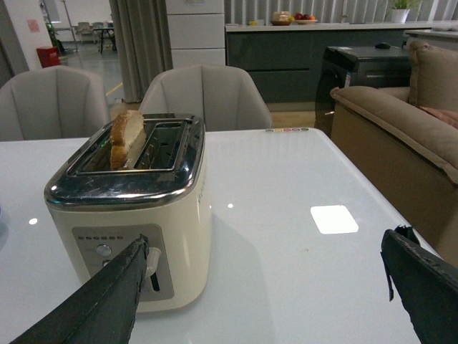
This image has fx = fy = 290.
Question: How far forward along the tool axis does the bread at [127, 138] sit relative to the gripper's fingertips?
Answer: Roughly 23.2 cm.

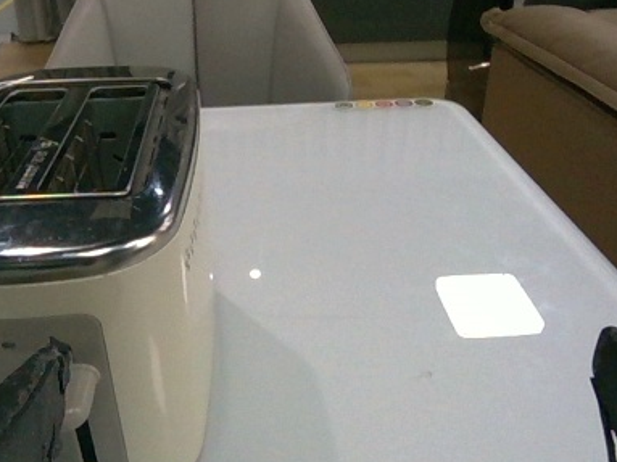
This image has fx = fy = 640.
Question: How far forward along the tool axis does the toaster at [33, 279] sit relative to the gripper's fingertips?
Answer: Roughly 12.6 cm.

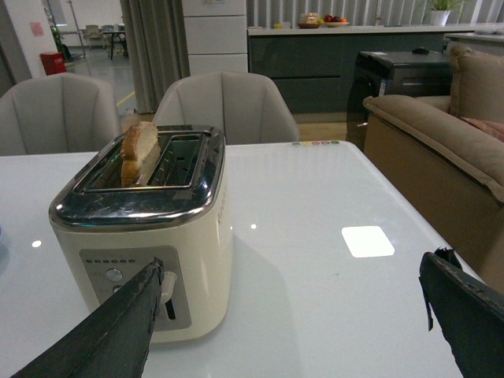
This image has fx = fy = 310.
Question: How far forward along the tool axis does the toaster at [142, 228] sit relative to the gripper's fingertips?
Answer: Roughly 12.7 cm.

